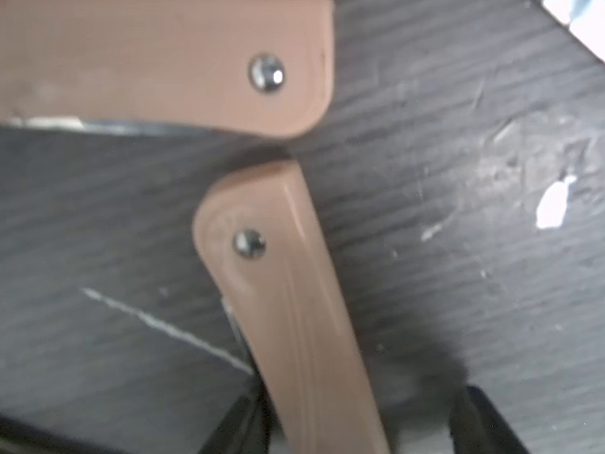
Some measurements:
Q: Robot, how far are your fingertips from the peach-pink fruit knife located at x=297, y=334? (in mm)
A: The fingertips are 29 mm from the peach-pink fruit knife located at x=297, y=334.
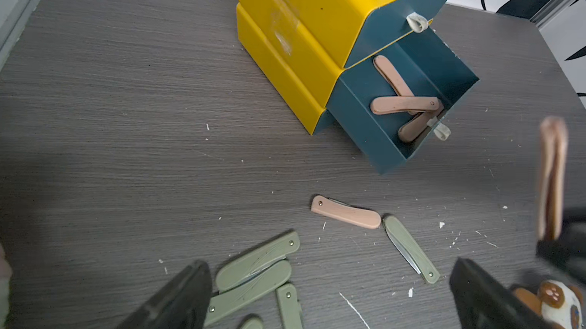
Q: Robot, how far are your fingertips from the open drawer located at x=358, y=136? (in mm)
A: The fingertips are 219 mm from the open drawer located at x=358, y=136.
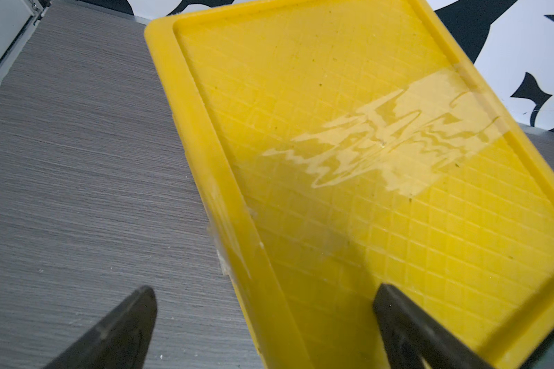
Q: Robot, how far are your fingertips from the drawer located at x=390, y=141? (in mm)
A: The fingertips are 94 mm from the drawer located at x=390, y=141.
